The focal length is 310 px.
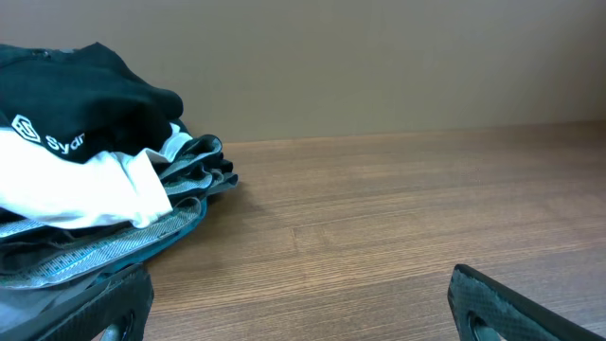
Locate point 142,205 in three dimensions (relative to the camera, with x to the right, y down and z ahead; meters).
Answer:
(-0.135, 0.028, 0.255)

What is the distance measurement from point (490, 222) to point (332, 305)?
0.854 ft

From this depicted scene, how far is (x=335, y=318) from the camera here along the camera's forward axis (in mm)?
279

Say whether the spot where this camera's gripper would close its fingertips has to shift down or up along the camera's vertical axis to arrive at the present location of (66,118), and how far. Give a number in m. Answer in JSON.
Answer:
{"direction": "up", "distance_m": 0.072}

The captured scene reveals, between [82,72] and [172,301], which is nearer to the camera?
[82,72]

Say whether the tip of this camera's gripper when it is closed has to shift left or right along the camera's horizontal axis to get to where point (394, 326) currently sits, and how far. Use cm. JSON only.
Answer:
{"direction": "right", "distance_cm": 8.2}

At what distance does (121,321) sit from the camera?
0.081 metres

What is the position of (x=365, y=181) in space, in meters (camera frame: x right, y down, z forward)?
(0.099, 0.016, 0.494)

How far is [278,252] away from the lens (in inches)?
13.79

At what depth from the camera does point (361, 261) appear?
1.119ft

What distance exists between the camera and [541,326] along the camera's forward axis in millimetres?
60

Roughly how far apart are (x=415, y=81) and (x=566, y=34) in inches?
13.62

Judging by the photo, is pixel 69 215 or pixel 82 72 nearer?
pixel 69 215

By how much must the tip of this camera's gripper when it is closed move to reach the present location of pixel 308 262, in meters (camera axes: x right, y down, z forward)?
(0.005, 0.066, 0.242)

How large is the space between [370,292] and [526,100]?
0.670 metres

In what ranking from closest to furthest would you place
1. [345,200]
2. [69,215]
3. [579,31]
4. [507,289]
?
[507,289]
[69,215]
[345,200]
[579,31]

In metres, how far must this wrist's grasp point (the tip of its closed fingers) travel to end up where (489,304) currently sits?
0.051

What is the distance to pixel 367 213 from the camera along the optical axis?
41.9 cm

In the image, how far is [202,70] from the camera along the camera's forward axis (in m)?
0.528

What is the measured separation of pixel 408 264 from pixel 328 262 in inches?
3.51

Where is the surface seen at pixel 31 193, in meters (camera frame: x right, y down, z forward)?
(-0.195, 0.016, 0.217)

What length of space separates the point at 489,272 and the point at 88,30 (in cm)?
63.7

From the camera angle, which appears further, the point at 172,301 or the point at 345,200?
the point at 345,200

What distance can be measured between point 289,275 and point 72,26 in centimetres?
48.5

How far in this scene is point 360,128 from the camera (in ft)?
2.138

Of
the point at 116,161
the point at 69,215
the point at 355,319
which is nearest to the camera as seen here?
the point at 69,215

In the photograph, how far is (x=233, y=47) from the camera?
520mm
